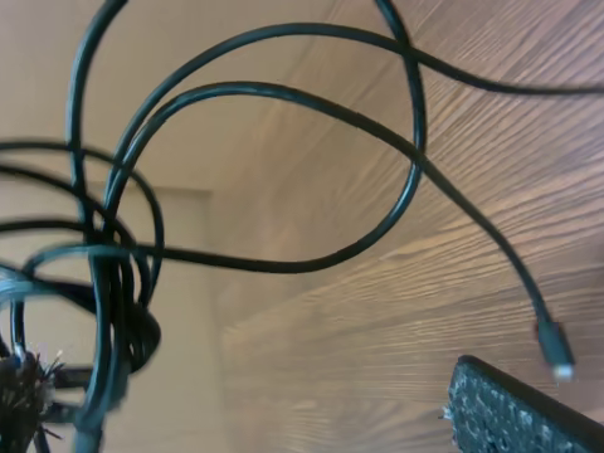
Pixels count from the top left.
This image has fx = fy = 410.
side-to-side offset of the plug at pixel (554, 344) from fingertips For the plug at pixel (554, 344): 227 mm to the right.
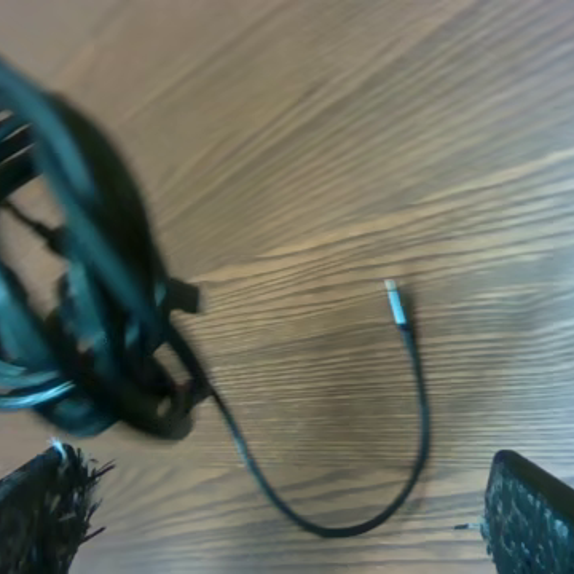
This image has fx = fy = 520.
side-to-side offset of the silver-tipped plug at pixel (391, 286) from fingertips For the silver-tipped plug at pixel (391, 286): 61 mm to the right.
